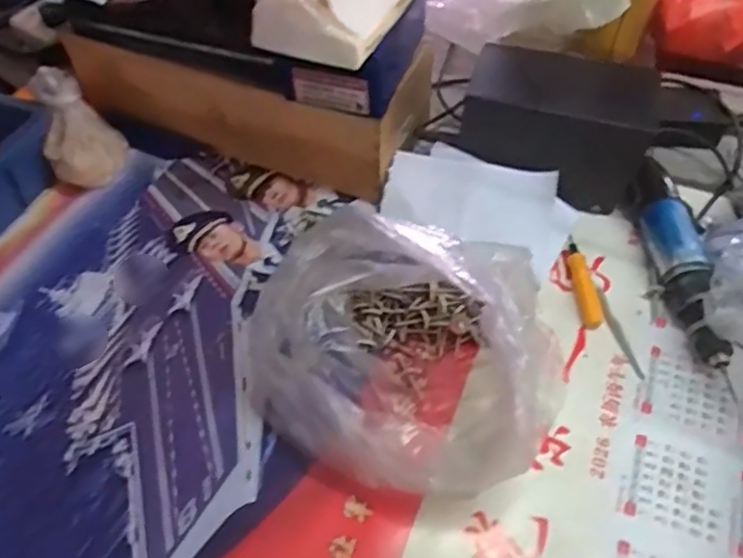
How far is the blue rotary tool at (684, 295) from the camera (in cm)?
54.5
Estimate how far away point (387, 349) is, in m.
0.41
